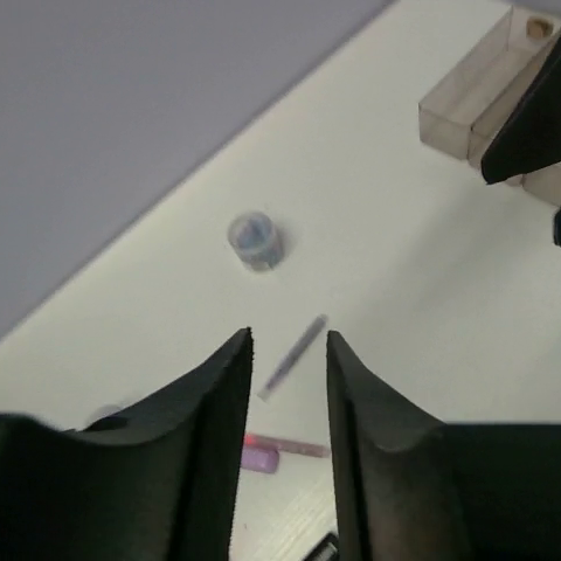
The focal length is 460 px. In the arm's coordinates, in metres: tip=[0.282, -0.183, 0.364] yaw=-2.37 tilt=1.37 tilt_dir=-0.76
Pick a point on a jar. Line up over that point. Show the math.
Jar: at (253, 239)
Where the gripper would land: (376, 465)
Offset right in the image ≈ -0.130 m
Offset up in the image ≈ 0.255 m
Image right, in the arm's axes = (cos(yaw), sin(yaw)) = (cos(-2.37), sin(-2.37)) = (-0.717, -0.697)
Image up, in the arm's axes = (-sin(yaw), cos(yaw)) = (0.697, -0.717)
Move = offset right × image right + offset up × image up = -0.130 × (-0.717, -0.697) + 0.255 × (0.697, -0.717) = (0.271, -0.092) m
Goal = tip + move = (0.282, -0.183) + (0.271, -0.092) = (0.553, -0.275) m
Length of the move = √(0.271² + (-0.092)²) = 0.286 m
Lined up before the move (within 0.02 m)? 0.286 ≥ 0.02, so no
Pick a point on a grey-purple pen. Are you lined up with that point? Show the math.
Grey-purple pen: at (293, 354)
Where the gripper would land: (376, 465)
Offset right in the image ≈ -0.087 m
Offset up in the image ≈ 0.121 m
Image right, in the arm's axes = (cos(yaw), sin(yaw)) = (cos(-2.37), sin(-2.37)) = (-0.717, -0.697)
Image up, in the arm's axes = (-sin(yaw), cos(yaw)) = (0.697, -0.717)
Move = offset right × image right + offset up × image up = -0.087 × (-0.717, -0.697) + 0.121 × (0.697, -0.717) = (0.147, -0.026) m
Goal = tip + move = (0.282, -0.183) + (0.147, -0.026) = (0.429, -0.209) m
Length of the move = √(0.147² + (-0.026)²) = 0.149 m
Lined up (within 0.02 m)? 0.149 ≥ 0.02, so no
